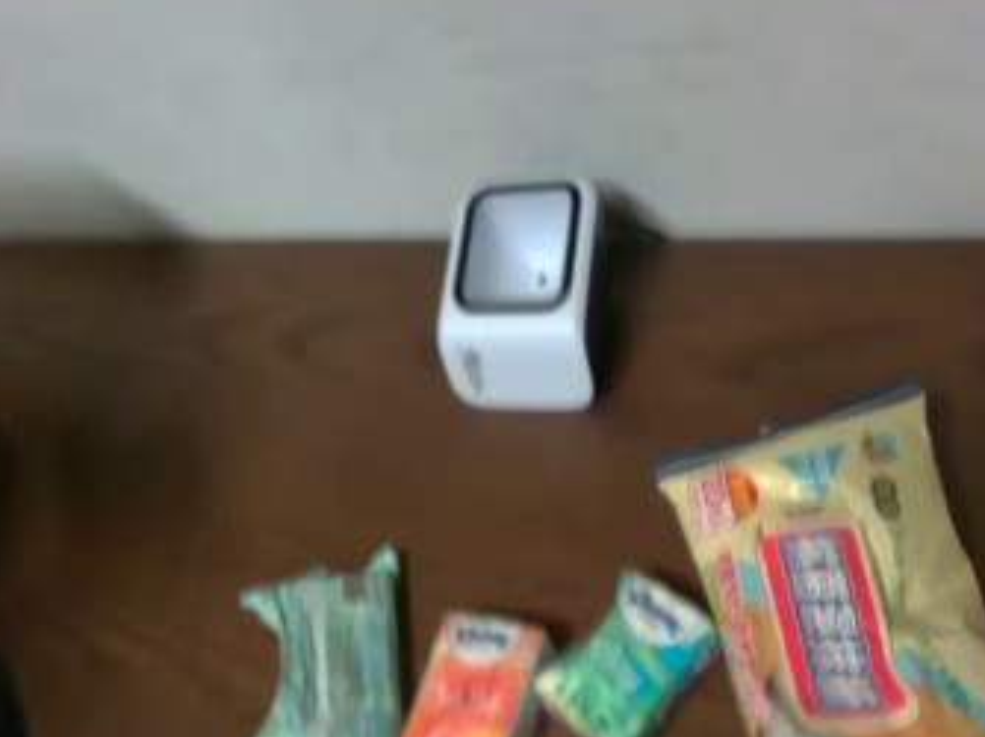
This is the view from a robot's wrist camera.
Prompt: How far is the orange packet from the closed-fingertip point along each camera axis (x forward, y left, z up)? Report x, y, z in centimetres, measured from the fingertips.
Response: (33.1, 0.6, -12.6)

